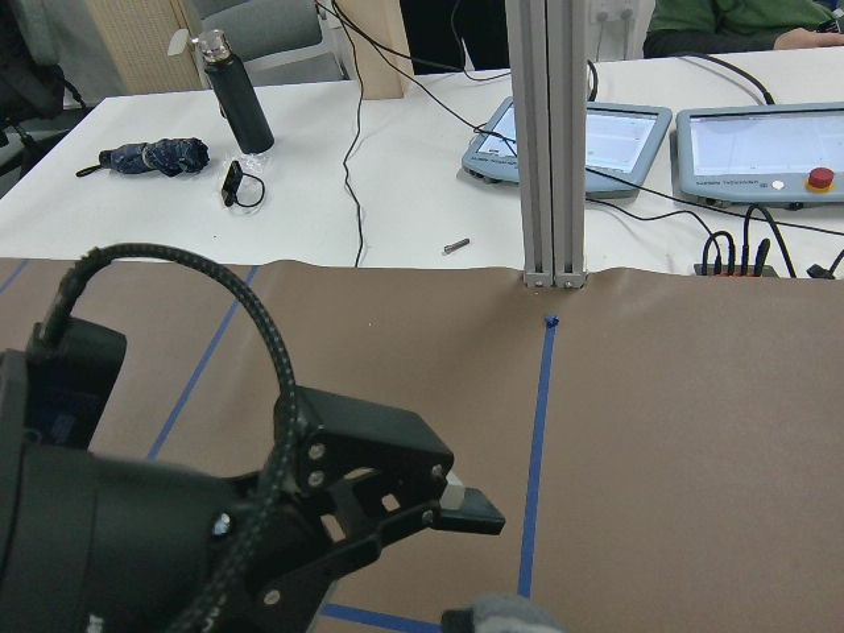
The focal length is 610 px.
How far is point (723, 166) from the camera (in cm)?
89.8
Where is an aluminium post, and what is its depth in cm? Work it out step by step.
Location: (553, 145)
Edges: (517, 144), (586, 144)
Size in pixels = 586 - 517 = 69 px
Physical size ≈ 6.1 cm
Distance = focal length · physical size / size in pixels = 610 · 6.1 / 69 = 53.9 cm
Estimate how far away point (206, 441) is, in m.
0.649
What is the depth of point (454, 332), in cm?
68.3
